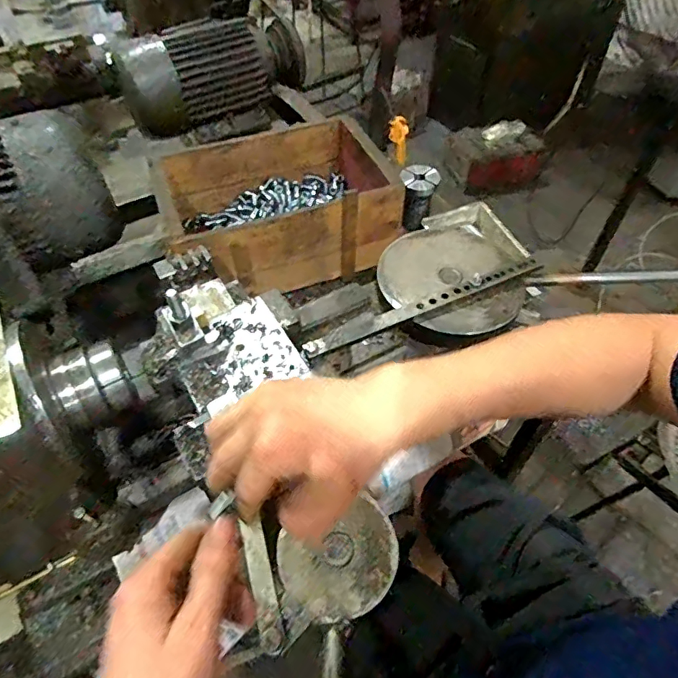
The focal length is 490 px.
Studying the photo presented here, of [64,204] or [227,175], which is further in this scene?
[227,175]

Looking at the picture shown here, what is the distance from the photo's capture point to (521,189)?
2.240 m

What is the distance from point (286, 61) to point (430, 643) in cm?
102.7

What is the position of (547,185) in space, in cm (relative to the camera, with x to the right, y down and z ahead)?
(92.9, -68.4, 218.8)

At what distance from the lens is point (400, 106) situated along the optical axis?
2499mm

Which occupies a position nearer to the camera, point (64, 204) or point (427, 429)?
point (427, 429)

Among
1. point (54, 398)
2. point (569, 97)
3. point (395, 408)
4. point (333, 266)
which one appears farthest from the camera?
point (569, 97)

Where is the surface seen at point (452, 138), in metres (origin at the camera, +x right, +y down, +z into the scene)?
(0.484, -0.858, 2.100)

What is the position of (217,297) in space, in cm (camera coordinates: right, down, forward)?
(-14.8, -5.0, 59.6)

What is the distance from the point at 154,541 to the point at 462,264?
1.653 ft

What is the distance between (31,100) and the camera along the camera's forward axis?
1121 millimetres

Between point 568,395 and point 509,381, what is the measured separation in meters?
0.042

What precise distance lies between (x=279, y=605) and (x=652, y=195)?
247.2 centimetres

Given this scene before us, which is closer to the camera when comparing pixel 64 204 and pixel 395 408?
pixel 395 408

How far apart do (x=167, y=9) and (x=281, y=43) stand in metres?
0.360

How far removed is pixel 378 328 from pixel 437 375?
0.274 meters

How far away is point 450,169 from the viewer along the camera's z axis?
216.1 cm

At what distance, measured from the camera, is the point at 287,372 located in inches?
19.13

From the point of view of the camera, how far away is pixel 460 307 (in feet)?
1.966

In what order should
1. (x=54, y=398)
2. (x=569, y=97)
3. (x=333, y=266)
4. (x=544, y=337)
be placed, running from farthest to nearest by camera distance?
(x=569, y=97) > (x=333, y=266) > (x=54, y=398) > (x=544, y=337)

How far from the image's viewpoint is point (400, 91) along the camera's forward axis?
2.525 m

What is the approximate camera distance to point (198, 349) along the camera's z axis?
485 millimetres

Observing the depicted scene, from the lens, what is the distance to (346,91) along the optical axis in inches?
100.75
